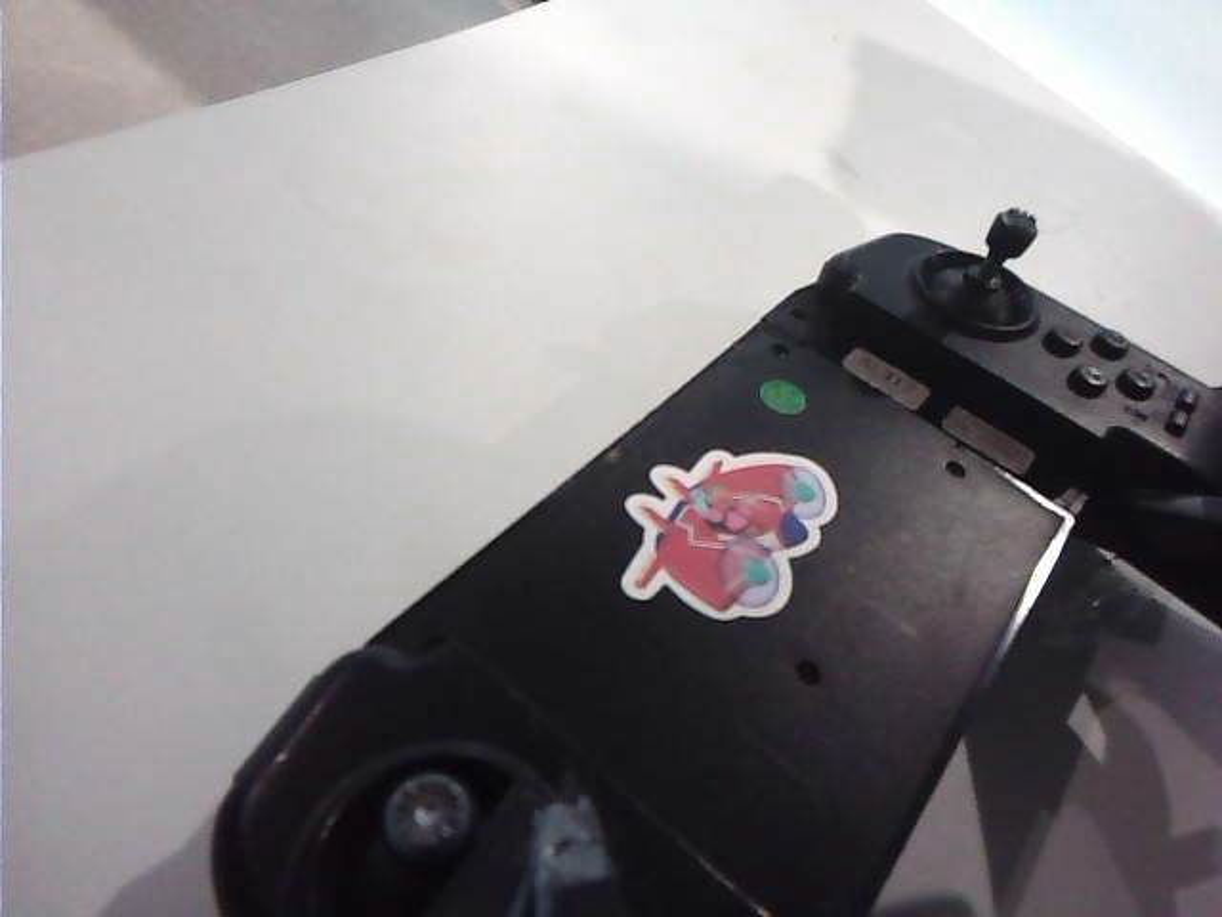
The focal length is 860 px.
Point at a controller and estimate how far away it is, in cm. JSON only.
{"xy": [690, 696], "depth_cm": 13.7}
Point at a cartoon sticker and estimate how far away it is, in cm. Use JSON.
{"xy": [728, 524], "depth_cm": 16.1}
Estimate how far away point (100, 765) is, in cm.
13.3
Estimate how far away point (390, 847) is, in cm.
9.9
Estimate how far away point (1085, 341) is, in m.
0.205
